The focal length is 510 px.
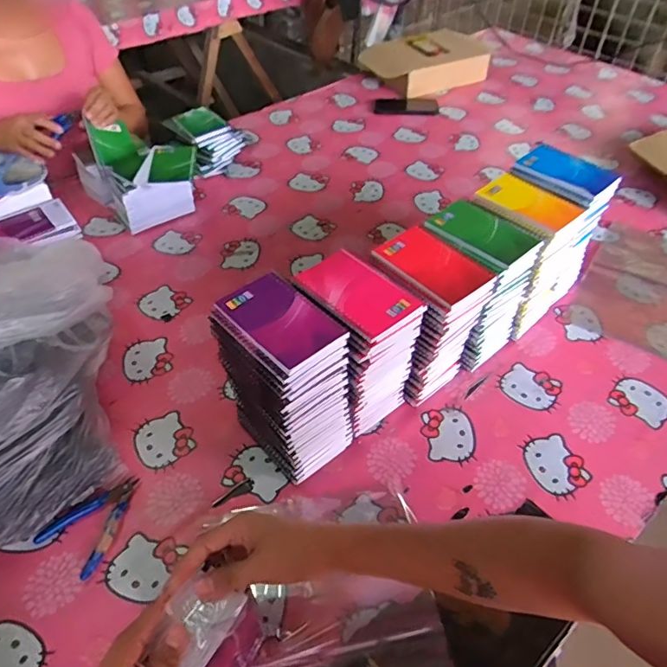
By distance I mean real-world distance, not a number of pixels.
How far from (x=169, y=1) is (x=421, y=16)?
1.135 meters

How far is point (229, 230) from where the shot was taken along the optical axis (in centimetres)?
104.3

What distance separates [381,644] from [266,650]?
0.124 m

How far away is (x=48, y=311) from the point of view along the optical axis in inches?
24.17

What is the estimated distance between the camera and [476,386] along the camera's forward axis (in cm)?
77.0

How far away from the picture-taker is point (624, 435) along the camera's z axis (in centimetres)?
72.2

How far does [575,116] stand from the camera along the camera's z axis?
1458mm

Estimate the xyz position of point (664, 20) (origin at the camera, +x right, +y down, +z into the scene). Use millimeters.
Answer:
(1044, -986, 1613)

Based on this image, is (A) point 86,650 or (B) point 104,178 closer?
(A) point 86,650

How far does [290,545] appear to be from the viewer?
1.501 ft

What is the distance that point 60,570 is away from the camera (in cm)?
59.5

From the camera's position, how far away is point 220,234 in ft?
3.401

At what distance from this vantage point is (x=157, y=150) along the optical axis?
1.030 metres

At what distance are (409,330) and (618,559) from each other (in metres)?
0.306

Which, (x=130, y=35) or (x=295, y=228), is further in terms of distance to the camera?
(x=130, y=35)

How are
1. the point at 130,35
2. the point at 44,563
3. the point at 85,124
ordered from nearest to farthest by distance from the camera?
the point at 44,563 < the point at 85,124 < the point at 130,35

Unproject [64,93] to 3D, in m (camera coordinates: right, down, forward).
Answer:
(-0.595, -0.530, 1.168)

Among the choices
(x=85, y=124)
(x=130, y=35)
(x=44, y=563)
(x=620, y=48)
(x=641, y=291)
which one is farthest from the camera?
(x=130, y=35)

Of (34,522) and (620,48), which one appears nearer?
(34,522)

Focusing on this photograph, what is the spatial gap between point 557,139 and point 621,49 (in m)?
0.538

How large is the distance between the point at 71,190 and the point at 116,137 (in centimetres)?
15.9

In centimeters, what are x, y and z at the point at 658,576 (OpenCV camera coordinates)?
(22.1, 16.5, 34.0)

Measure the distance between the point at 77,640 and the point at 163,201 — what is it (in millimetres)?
725
